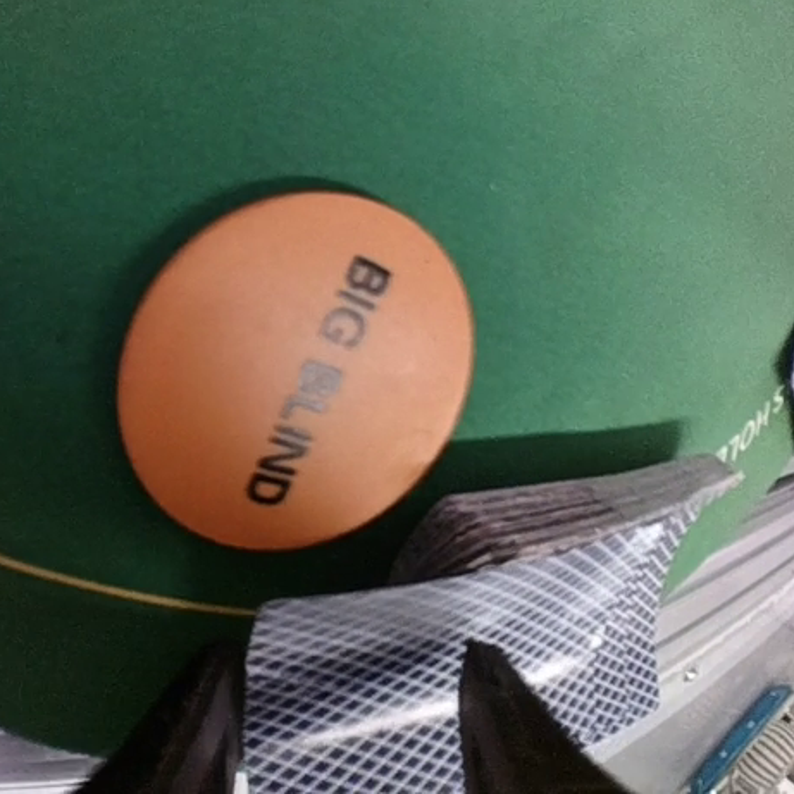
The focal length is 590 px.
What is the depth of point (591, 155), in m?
0.087
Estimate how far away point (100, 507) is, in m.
0.070
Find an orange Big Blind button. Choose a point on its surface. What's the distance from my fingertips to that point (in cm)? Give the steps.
Where the fingertips would meet: at (350, 670), depth ~ 9.4 cm
Orange Big Blind button: at (297, 362), depth ~ 7.1 cm
Forward = object depth - fingertip depth = 7.1 - 9.4 = -2.3 cm
Right of the fingertips ~ -0.7 cm
Down from the fingertips ~ -5.3 cm
Distance = sqrt(forward**2 + right**2 + down**2) = sqrt((-2.3)**2 + (-0.7)**2 + (-5.3)**2) = 5.8 cm
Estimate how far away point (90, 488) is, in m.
0.068
